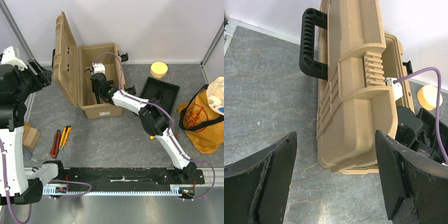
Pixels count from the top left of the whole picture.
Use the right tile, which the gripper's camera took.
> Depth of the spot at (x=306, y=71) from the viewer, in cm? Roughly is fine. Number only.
30
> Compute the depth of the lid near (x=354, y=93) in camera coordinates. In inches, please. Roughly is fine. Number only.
7
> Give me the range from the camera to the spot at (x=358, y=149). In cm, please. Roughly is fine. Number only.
18
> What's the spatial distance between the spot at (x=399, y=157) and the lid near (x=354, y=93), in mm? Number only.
107
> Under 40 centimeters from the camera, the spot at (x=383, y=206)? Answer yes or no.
no
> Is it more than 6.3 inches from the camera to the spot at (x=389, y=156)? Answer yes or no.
no
